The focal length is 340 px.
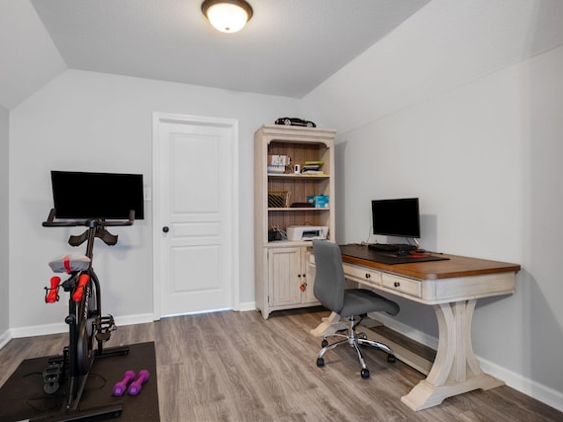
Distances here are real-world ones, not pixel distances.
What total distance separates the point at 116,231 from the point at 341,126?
2.70 metres

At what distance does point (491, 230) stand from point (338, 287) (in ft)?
3.63

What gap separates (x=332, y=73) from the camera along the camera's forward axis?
3474 mm

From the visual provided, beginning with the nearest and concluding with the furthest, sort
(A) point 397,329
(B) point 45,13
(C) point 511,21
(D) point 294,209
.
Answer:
(C) point 511,21 → (B) point 45,13 → (A) point 397,329 → (D) point 294,209

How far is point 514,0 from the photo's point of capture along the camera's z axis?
1.90 meters

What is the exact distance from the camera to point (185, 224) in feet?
12.5

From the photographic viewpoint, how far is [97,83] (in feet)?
11.3

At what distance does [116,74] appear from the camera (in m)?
3.48

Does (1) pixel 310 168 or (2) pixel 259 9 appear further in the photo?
(1) pixel 310 168

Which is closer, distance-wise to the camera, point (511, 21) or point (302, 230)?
point (511, 21)

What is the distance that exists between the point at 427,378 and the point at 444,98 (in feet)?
6.67

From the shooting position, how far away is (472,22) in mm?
2133

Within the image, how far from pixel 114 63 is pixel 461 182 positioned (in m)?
3.20

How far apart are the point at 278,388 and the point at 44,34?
3.11 meters

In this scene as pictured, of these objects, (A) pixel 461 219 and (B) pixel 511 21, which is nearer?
(B) pixel 511 21

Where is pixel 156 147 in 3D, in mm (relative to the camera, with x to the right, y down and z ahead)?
(-1317, -668, 3627)

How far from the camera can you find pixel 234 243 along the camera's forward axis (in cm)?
392

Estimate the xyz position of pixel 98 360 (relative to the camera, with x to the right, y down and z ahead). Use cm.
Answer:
(-143, 117, 268)

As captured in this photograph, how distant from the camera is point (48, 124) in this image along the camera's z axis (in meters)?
3.26

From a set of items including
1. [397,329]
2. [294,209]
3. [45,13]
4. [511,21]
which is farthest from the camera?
[294,209]

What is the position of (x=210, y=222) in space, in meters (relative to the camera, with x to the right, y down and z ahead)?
(-0.81, 0.14, 3.92)

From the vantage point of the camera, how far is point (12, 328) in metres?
3.16

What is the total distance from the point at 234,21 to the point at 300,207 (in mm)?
2077
